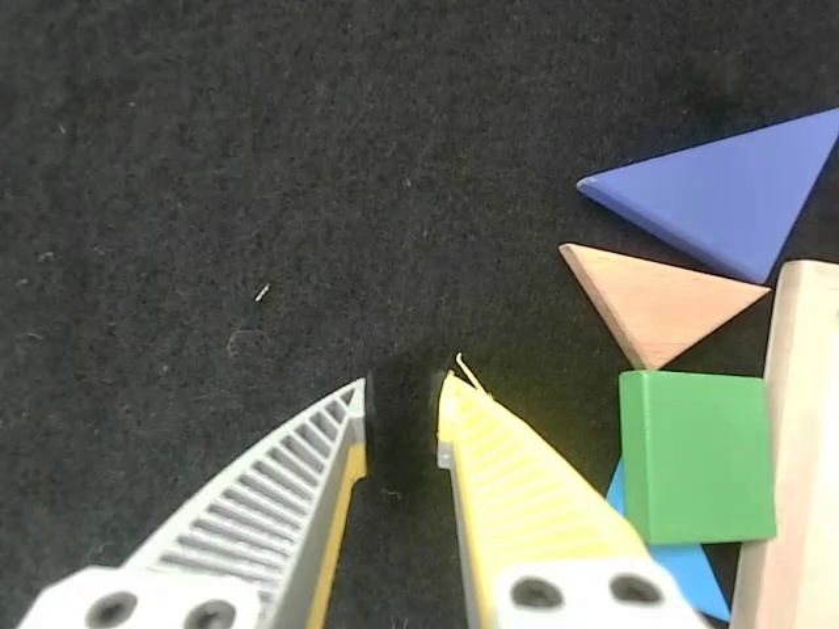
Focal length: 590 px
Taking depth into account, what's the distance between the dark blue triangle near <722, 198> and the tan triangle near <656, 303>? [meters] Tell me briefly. Somewhere around 0.030 meters.
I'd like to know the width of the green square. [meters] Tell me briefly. About 0.033 meters across.
